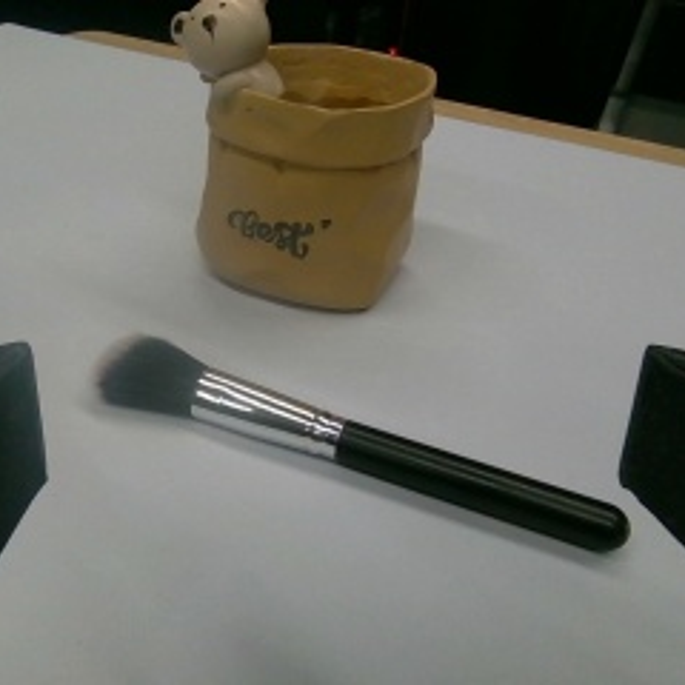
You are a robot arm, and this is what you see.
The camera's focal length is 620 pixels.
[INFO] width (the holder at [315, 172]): 7 cm
